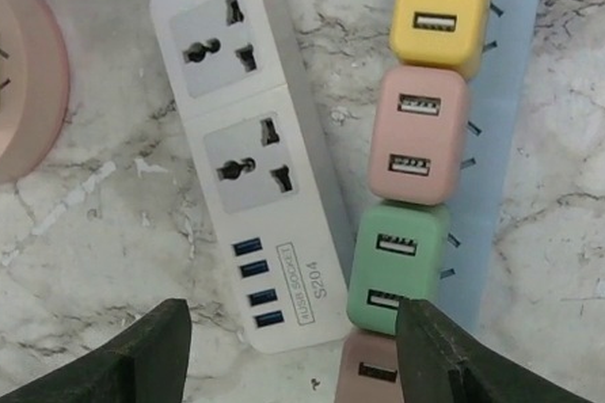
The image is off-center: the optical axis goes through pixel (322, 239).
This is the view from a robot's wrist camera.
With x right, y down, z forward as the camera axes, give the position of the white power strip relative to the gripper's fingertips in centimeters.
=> -3.4, -10.8, 8.2
